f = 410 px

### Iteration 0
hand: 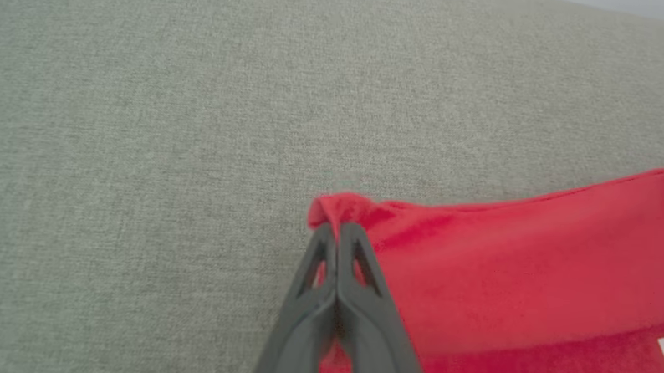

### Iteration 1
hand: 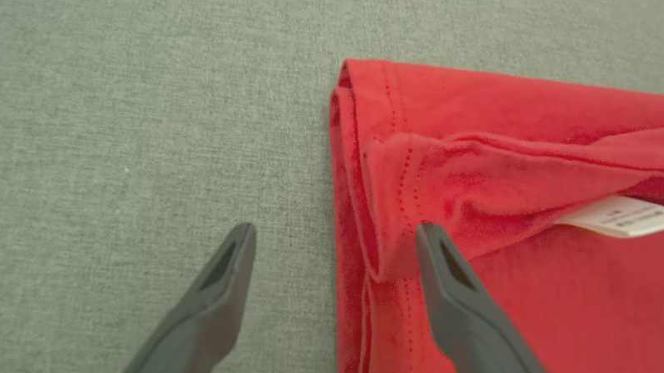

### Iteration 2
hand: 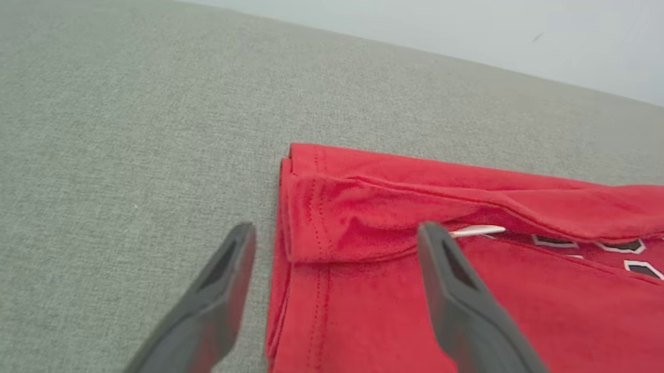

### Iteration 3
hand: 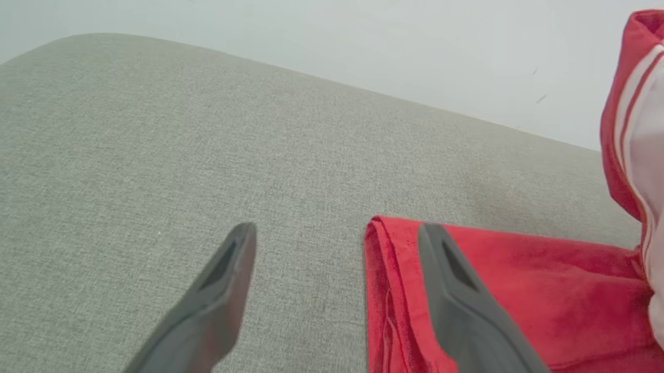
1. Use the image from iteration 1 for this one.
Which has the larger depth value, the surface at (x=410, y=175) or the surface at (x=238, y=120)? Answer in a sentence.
The surface at (x=238, y=120) is farther.
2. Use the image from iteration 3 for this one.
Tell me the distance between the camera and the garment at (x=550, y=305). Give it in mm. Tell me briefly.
218 mm from the camera.
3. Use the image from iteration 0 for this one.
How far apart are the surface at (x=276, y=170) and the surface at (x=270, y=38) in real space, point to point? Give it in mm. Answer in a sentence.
I get 84 mm.
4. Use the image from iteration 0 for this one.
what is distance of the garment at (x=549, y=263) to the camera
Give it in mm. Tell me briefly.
Roughly 162 mm.
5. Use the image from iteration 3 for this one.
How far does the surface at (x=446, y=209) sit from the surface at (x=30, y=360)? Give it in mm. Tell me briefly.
Estimated: 250 mm.
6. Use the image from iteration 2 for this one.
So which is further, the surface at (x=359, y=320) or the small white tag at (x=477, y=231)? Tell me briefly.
the small white tag at (x=477, y=231)
